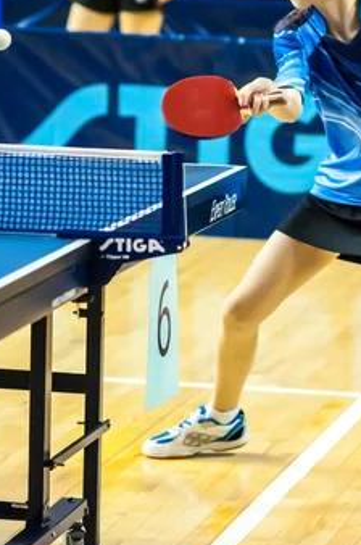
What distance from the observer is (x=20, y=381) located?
21.6 ft

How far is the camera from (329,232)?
7399 mm

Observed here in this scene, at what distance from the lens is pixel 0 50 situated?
1349cm

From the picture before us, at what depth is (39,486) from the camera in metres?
6.31

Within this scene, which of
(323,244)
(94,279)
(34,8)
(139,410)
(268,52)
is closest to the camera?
(94,279)

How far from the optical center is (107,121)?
13.3 m

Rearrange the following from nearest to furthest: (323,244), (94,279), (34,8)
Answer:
(94,279) < (323,244) < (34,8)

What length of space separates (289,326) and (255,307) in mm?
3210

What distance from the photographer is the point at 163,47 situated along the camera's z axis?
13267 mm

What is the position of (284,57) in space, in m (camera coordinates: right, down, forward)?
(0.27, -0.57, 7.10)

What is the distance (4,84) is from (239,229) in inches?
54.9

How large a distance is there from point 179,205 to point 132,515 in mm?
1581

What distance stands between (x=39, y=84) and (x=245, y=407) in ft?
15.3

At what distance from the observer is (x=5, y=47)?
1346 centimetres

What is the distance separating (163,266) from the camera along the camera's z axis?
760 centimetres

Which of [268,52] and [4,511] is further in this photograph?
[268,52]

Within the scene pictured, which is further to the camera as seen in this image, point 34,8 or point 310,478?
point 34,8

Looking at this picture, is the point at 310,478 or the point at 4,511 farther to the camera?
the point at 310,478

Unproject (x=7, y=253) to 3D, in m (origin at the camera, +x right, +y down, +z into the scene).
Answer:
(-0.38, -0.04, 5.92)

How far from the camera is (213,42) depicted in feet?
43.1

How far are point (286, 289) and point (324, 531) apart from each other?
741 mm

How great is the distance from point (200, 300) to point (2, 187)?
4922mm

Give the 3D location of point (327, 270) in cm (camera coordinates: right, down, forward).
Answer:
(68, -1, 1242)
